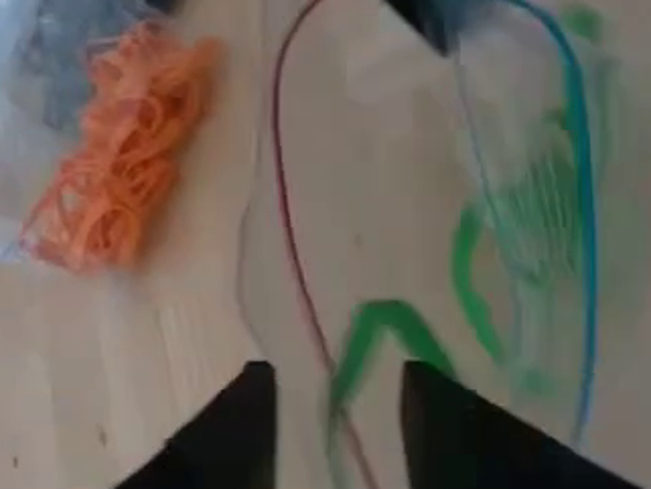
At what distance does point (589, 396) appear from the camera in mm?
244

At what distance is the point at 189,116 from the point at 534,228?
17.3 cm

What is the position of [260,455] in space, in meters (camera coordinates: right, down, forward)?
(-0.008, 0.025, 0.076)

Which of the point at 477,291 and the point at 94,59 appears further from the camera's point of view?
the point at 94,59

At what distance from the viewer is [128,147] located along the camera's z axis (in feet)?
1.04

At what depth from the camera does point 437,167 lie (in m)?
0.28

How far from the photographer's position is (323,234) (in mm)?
298

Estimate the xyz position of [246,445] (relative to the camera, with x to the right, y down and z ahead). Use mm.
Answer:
(-9, 23, 73)

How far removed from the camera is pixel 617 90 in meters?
0.25

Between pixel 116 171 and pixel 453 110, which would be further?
pixel 116 171

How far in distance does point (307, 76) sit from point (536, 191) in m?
0.12

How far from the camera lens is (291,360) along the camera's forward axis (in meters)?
0.30

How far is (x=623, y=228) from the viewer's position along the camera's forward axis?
0.809 feet

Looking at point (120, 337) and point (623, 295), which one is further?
point (120, 337)

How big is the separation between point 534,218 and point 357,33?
0.382 ft

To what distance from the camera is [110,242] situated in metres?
0.32

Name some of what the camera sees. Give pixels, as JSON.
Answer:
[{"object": "green band", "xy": [386, 315]}]
